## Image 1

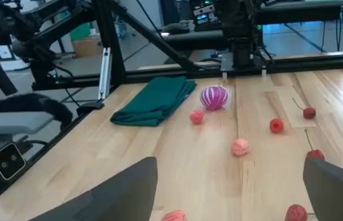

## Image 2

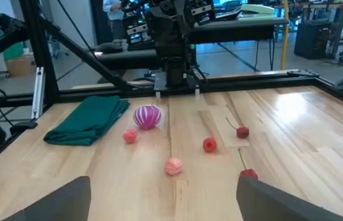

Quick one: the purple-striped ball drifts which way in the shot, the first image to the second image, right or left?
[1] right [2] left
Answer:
2
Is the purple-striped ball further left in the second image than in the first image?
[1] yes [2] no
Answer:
1
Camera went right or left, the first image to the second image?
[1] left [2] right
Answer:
2
